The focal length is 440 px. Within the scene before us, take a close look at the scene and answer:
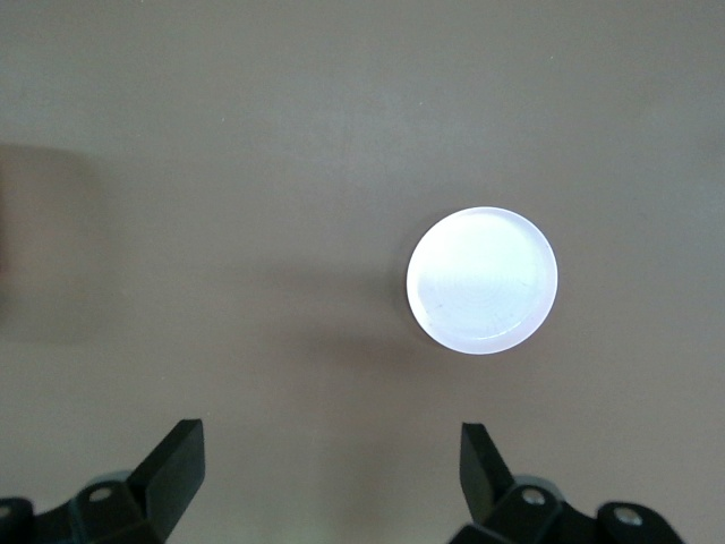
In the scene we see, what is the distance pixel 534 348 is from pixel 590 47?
371 millimetres

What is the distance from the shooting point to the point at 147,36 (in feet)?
1.703

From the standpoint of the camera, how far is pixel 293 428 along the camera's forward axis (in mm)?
597

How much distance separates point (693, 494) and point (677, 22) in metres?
0.609

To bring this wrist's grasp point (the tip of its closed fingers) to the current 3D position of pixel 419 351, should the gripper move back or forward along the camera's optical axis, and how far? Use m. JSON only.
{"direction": "forward", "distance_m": 0.411}

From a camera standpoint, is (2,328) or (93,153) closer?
(93,153)

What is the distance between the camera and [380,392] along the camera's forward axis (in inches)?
23.04

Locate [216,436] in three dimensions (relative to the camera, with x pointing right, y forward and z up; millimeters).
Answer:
(-204, 601, -225)

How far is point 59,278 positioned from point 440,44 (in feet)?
1.852

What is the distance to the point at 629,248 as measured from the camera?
54.6 centimetres

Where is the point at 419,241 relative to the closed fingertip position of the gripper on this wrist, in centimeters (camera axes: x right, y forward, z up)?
(7.8, 37.7, 9.9)

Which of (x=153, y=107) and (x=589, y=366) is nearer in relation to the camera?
(x=153, y=107)

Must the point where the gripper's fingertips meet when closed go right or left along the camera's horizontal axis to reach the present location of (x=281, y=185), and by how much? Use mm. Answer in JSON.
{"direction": "left", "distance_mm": 93}

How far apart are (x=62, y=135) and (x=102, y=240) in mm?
137

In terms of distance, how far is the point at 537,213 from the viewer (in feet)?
1.778

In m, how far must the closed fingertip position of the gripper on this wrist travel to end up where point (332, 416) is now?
0.450

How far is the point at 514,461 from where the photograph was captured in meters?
0.596

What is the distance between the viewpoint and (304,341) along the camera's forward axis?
57.6cm

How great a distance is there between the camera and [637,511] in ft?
0.315

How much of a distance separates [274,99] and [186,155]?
13.0cm

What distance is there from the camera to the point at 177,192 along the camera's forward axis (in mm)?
548

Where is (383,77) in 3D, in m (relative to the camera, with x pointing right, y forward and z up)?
(0.022, 0.520, 0.234)

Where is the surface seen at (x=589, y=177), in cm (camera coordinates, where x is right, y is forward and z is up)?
(27.5, 53.3, 11.8)

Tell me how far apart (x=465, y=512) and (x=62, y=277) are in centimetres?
63.2
